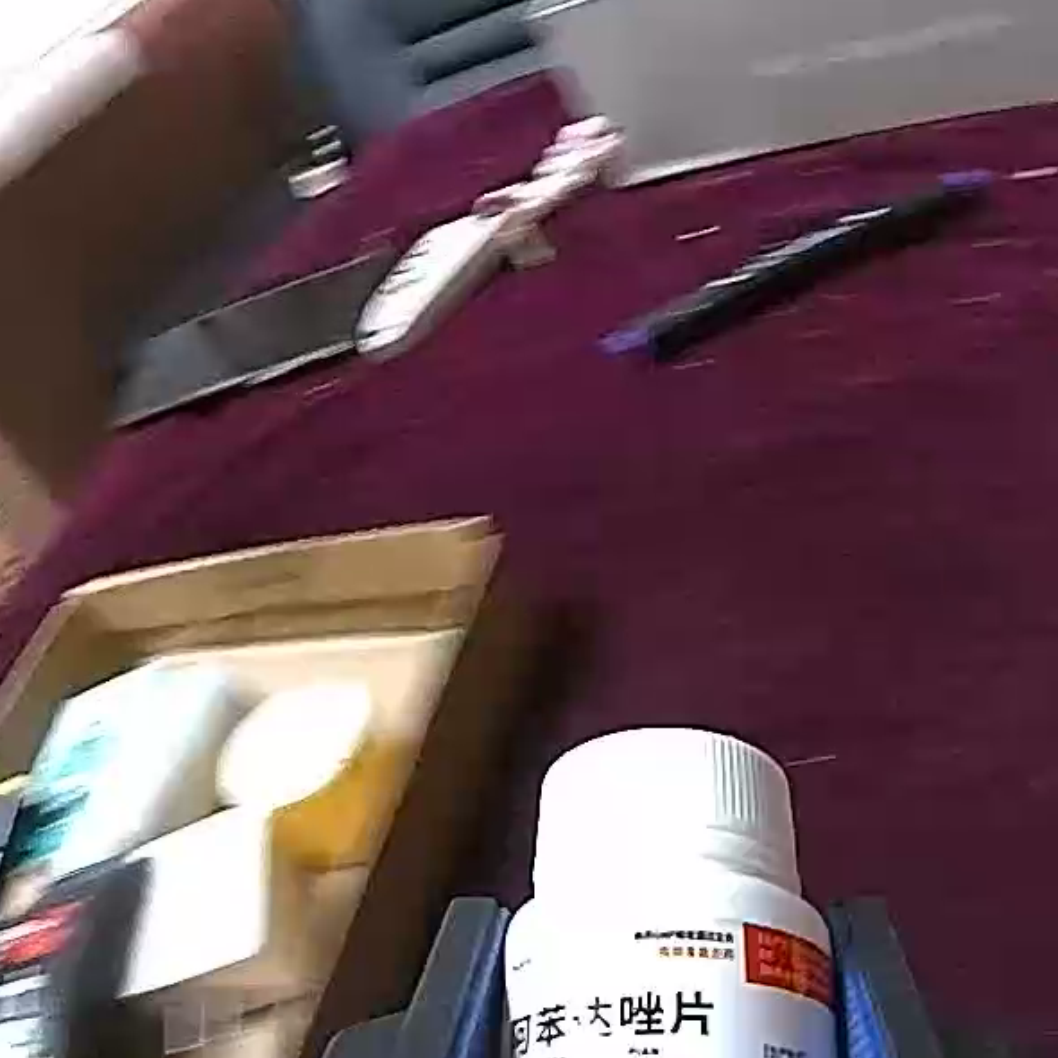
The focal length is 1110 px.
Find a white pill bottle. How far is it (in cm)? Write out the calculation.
Position in the image: (669, 915)
Edges: (506, 1015), (834, 1015)
Apparent span = 834 - 506 = 328 px
Real span ~ 3.0 cm
Distance from the camera = focal length * real span / apparent span = 1110 * 3.0 / 328 = 10.2 cm
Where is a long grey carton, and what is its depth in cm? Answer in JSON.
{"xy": [893, 2], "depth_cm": 36.9}
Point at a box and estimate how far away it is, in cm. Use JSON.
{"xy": [286, 574], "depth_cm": 33.0}
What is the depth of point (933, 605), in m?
0.26
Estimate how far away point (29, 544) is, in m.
1.38
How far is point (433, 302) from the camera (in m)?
0.47
